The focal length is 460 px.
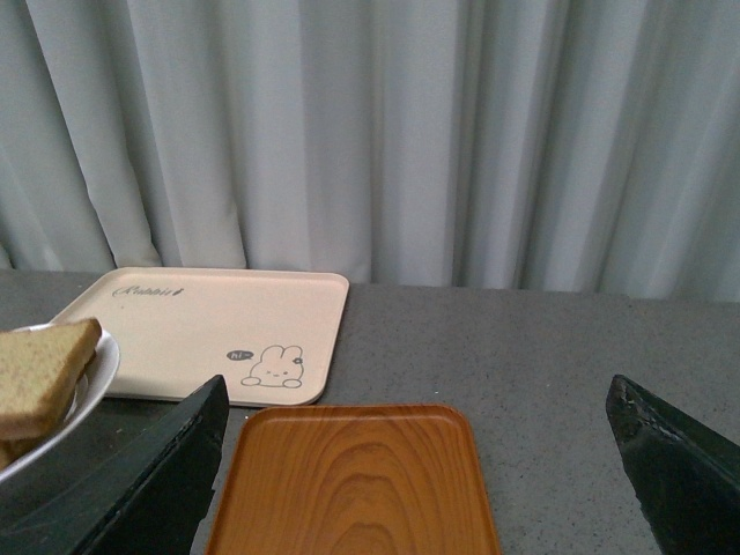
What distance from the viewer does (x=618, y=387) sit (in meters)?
0.096

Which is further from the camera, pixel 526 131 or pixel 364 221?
pixel 364 221

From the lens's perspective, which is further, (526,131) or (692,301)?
(692,301)

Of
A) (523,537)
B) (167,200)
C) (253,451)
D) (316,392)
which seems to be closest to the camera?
(523,537)

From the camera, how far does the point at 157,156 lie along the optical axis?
2.004 ft

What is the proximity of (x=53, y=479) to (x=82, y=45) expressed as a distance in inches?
18.53

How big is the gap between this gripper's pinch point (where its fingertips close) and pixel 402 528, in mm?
312

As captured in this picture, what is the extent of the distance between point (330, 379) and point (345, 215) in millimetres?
239

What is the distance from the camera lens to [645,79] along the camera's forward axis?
55.2 centimetres

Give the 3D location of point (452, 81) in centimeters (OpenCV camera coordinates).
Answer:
(9.7, -23.9, 54.3)

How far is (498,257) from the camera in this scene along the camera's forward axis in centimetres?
66.6

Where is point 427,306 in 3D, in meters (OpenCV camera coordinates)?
(0.079, 0.034, 0.644)

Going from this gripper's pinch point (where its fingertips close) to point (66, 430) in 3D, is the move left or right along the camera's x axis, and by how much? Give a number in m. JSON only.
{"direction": "left", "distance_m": 0.226}

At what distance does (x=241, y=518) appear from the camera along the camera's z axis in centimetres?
37.1

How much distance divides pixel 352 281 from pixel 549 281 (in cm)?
29.6

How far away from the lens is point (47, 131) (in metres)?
0.593

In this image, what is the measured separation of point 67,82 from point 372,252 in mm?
437

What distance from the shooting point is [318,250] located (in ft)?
2.199

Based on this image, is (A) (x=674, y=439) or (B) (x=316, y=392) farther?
(B) (x=316, y=392)

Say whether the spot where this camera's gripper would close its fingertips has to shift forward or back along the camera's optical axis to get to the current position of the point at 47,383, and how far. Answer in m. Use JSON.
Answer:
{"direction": "forward", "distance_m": 0.244}

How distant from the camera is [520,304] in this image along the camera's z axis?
0.645 m

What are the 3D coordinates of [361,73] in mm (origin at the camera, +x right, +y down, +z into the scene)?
(-11, -251, 549)

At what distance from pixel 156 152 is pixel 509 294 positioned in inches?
20.70

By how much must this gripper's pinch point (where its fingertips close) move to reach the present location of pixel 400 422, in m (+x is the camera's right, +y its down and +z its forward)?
(0.022, 0.115, 0.353)

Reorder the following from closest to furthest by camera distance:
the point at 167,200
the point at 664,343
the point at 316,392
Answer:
1. the point at 316,392
2. the point at 664,343
3. the point at 167,200

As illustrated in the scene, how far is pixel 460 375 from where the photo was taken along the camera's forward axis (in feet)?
1.691

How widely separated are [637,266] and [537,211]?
0.172 m
